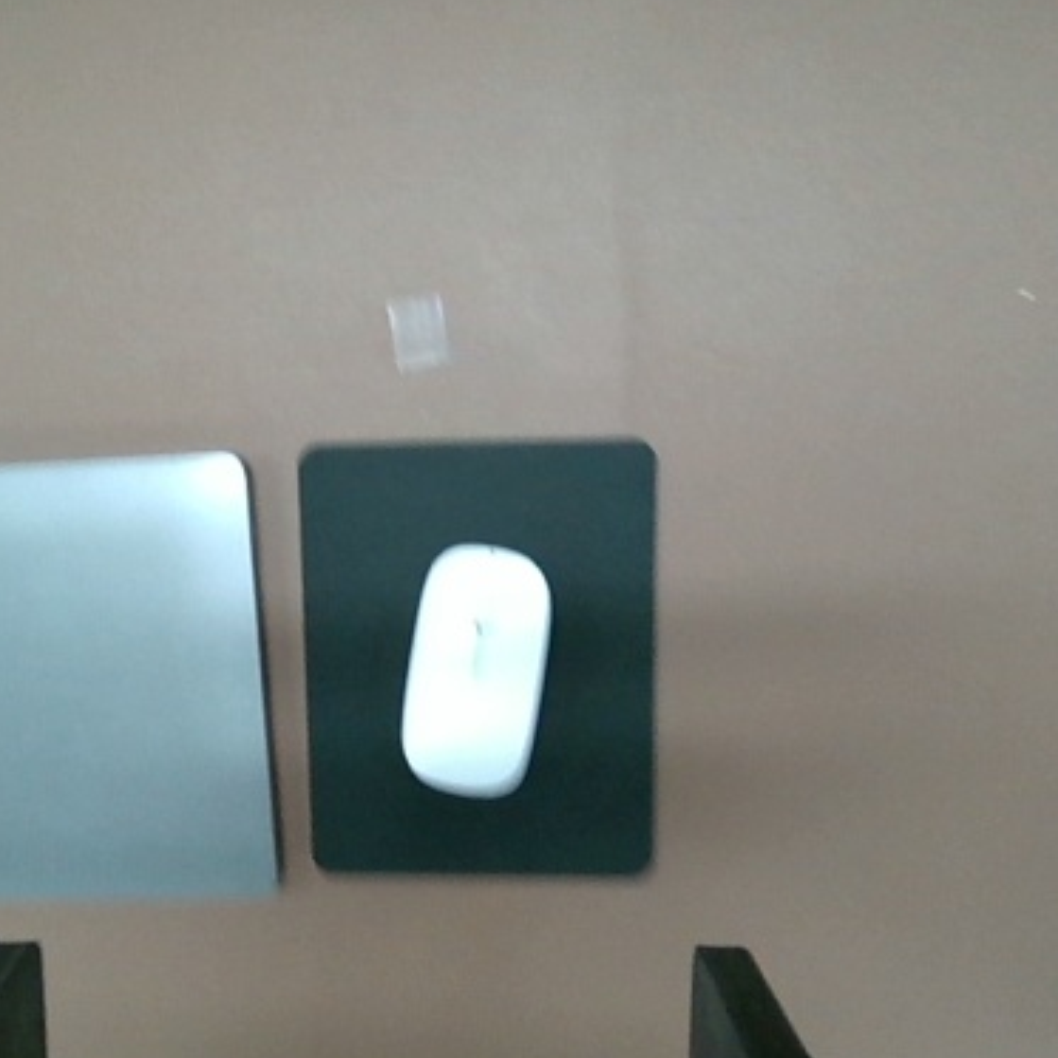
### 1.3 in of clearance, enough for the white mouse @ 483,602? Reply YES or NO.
NO

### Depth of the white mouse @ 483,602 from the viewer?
50.3 cm

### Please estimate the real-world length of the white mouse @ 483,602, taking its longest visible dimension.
11.5 cm

